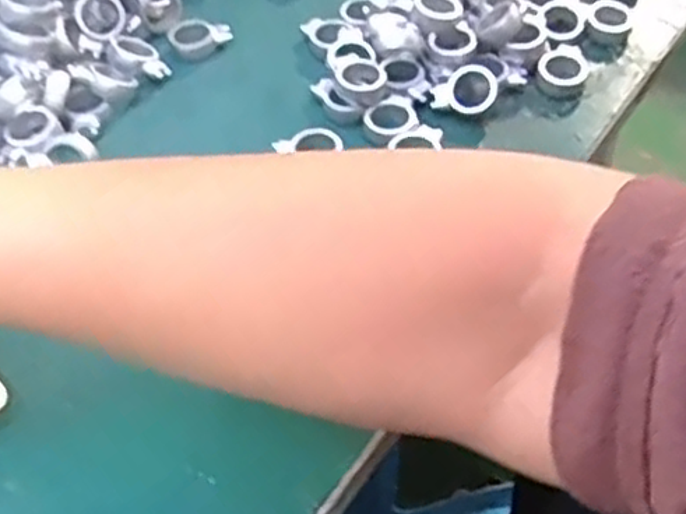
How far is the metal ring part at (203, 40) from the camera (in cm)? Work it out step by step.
Edges: (166, 36), (233, 36)
Physical size ≈ 3.7 cm
Size in the image = 233 - 166 = 67 px
Focal length ≈ 860 px
Depth = focal length * physical size / size in the image = 860 * 3.7 / 67 = 47.5 cm
